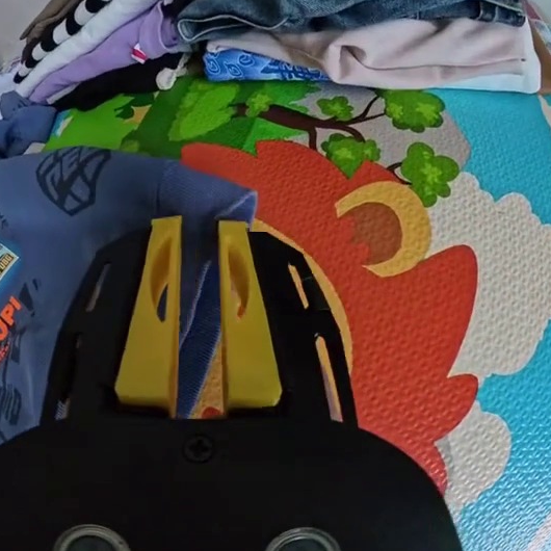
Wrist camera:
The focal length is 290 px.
**Question:** Is the gap between the camera and pixel (410, 124) smaller than 0.3 metres?
**Answer:** Yes

**Question:** What is the distance between the camera and pixel (112, 32)? Reply in plain English.
**Answer:** From the viewpoint of this photo, pixel (112, 32) is 0.208 metres away.

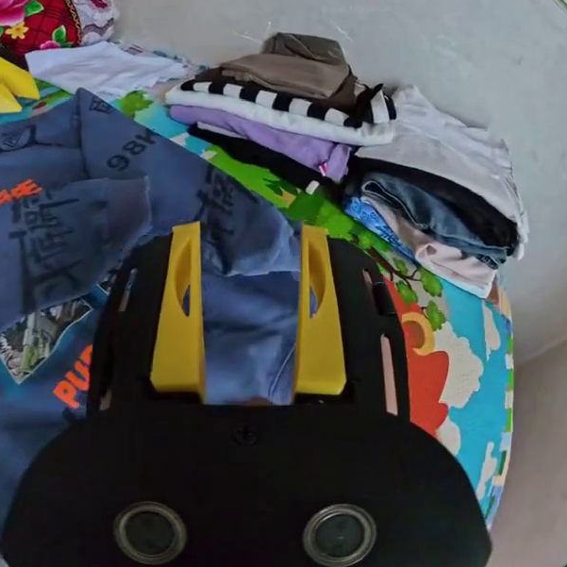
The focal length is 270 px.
**Question:** Is the gap between the camera and pixel (430, 415) smaller than 0.2 metres?
**Answer:** No

**Question:** What is the distance between the camera and pixel (8, 229)? Reply in plain English.
**Answer:** From the viewpoint of this photo, pixel (8, 229) is 0.189 metres away.

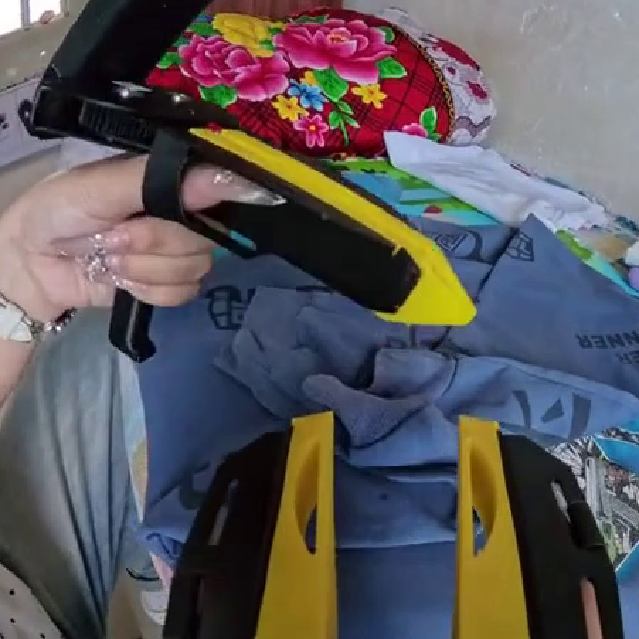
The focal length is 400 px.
**Question:** Is the gap between the camera and pixel (456, 92) smaller than 0.3 metres?
**Answer:** No

**Question:** What is the distance between the camera and pixel (549, 230)? Reply in plain English.
**Answer:** From the viewpoint of this photo, pixel (549, 230) is 0.439 metres away.

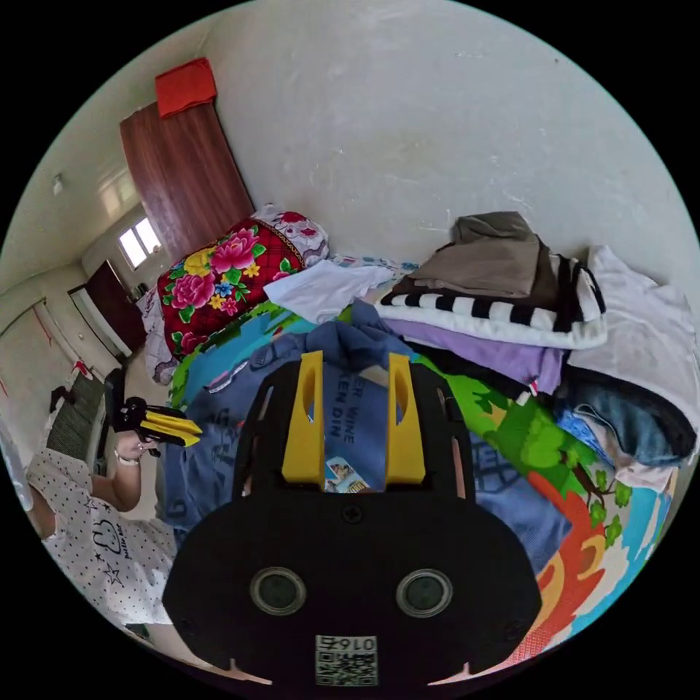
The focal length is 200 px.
**Question:** Is the gap between the camera and pixel (194, 458) smaller than 0.2 metres?
**Answer:** No

**Question:** What is the distance between the camera and pixel (376, 426)? Reply in plain English.
**Answer:** From the viewpoint of this photo, pixel (376, 426) is 0.257 metres away.

